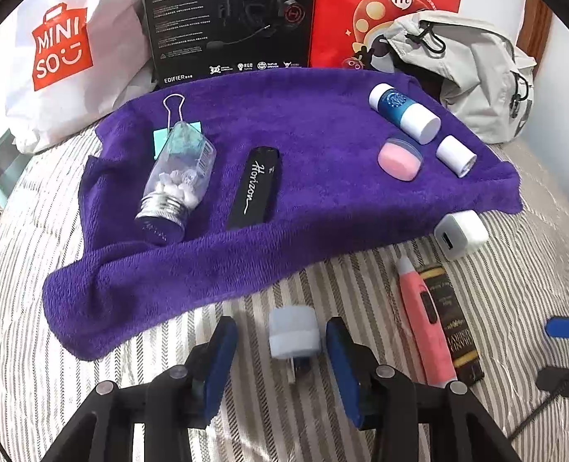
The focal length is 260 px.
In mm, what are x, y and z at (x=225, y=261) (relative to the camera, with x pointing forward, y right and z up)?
(112, -26, -14)

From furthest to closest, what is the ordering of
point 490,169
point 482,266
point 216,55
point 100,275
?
1. point 216,55
2. point 490,169
3. point 482,266
4. point 100,275

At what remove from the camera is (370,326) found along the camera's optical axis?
123 millimetres

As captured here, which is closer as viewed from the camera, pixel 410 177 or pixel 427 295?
pixel 427 295

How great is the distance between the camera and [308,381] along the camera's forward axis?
0.106 metres

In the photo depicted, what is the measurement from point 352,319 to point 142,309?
111 millimetres

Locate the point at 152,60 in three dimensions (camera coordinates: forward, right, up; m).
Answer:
(0.259, -0.178, 0.242)

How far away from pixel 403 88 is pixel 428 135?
0.328 feet

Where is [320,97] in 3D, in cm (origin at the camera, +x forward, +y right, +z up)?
(25.8, 4.0, 15.1)

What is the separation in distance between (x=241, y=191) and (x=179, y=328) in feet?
0.289

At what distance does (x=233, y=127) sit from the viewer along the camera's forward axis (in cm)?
21.8

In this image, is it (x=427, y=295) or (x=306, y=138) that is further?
(x=306, y=138)

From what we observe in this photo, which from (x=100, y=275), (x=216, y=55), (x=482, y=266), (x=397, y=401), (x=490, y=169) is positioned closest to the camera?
(x=397, y=401)

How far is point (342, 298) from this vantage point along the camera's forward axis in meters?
0.132

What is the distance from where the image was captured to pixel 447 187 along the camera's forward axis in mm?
187

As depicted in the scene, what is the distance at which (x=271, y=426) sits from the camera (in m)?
0.092

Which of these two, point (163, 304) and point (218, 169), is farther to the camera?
point (218, 169)

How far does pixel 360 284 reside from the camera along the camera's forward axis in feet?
0.451

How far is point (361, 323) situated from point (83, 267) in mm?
142

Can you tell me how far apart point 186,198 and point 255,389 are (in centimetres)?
10.9

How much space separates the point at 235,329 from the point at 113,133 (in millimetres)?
192

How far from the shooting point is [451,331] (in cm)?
11.1

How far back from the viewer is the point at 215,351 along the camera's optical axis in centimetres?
8.5
